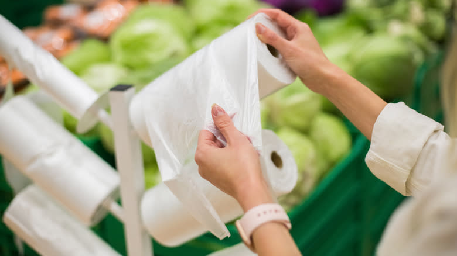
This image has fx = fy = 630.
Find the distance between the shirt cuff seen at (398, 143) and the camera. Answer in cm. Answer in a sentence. The shirt cuff seen at (398, 143) is at a depth of 93.9 centimeters.
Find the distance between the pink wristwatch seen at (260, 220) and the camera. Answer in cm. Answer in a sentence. The pink wristwatch seen at (260, 220) is at a depth of 77.9 centimeters.
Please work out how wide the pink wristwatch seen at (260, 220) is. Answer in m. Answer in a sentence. The width of the pink wristwatch seen at (260, 220) is 0.062 meters.
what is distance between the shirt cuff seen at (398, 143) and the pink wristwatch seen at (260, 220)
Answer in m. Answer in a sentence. The pink wristwatch seen at (260, 220) lies at a distance from the shirt cuff seen at (398, 143) of about 0.282 meters.
